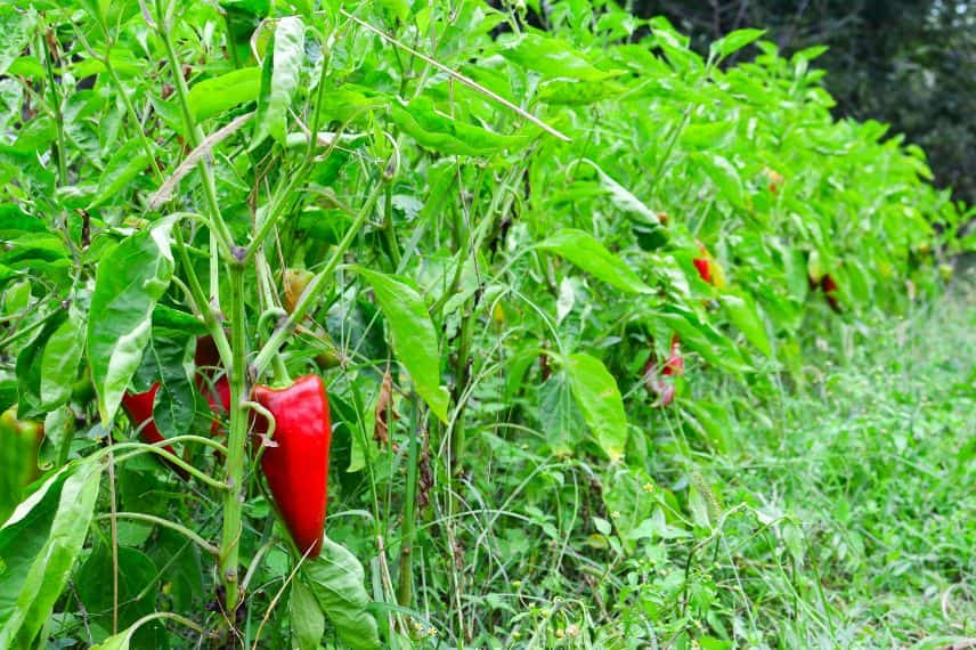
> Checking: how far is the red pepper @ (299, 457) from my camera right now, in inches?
That's 44.4in.
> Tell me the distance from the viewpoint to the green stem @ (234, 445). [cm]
That's 112.0cm.
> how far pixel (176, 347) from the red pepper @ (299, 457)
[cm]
Straight line: 13.4cm.
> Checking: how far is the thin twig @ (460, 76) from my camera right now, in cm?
Around 104.3cm.
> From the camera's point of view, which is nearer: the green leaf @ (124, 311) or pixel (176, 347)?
The closer one is the green leaf @ (124, 311).
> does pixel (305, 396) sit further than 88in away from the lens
Nope.
